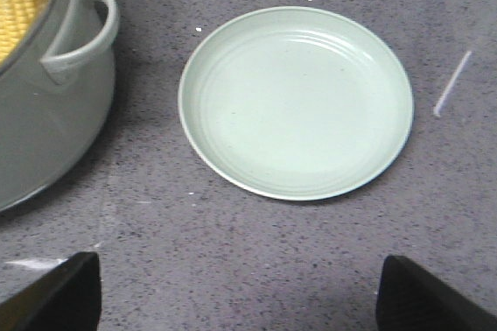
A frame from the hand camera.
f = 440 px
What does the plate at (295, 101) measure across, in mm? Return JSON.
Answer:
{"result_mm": 194}
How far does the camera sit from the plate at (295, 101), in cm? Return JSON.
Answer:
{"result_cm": 39.1}
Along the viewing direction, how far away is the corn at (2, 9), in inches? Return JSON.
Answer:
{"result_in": 11.5}
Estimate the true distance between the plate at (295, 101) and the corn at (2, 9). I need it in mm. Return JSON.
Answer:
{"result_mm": 232}
